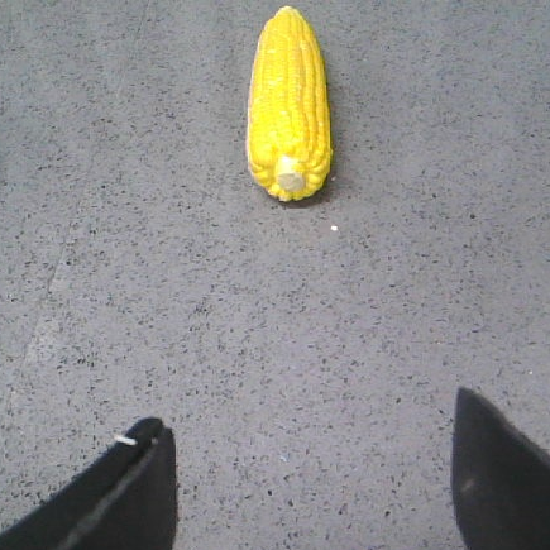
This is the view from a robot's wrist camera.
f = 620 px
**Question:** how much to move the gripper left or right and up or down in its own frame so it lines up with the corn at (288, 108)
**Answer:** The gripper should go 15 millimetres left and 43 millimetres up.

